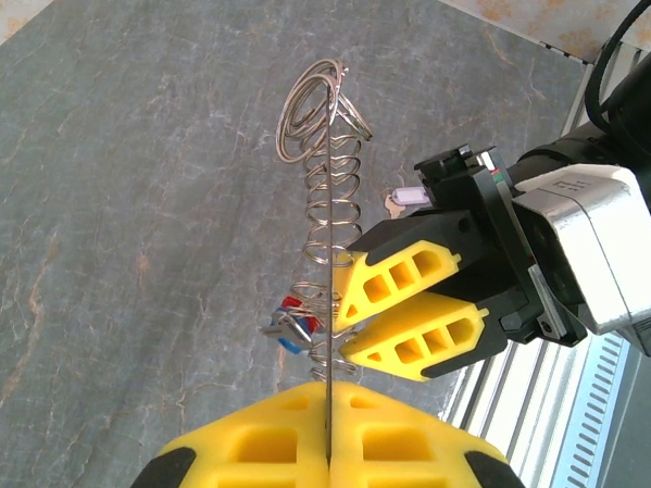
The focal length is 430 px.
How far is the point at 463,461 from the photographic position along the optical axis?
60mm

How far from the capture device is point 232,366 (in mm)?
430

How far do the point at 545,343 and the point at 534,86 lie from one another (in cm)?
36.3

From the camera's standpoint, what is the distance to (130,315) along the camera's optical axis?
1.444 ft

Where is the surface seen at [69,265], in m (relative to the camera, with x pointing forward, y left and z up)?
(0.454, 0.276, -0.023)

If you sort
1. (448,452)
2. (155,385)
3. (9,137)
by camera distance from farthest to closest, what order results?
(9,137), (155,385), (448,452)

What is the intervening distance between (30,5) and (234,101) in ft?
1.05

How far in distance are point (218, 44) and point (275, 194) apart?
246 millimetres

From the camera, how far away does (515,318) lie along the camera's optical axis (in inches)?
7.26

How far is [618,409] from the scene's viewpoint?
444 millimetres

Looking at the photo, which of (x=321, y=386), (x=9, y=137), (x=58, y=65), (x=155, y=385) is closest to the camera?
(x=321, y=386)

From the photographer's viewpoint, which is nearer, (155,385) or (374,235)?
(374,235)

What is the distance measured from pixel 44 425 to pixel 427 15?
703mm

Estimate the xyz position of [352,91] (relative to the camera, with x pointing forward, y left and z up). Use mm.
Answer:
(571, -36, 204)

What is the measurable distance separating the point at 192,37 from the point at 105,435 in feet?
1.65

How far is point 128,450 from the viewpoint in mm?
395

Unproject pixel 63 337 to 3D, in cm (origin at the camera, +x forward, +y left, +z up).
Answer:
(42.7, 26.5, -9.5)

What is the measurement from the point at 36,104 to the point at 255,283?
36.3 cm

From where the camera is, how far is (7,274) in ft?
1.46

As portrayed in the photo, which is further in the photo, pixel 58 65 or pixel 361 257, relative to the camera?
pixel 58 65

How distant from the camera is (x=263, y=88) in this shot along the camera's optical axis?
1.841ft

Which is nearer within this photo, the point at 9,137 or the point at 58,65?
the point at 9,137

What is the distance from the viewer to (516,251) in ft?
0.59
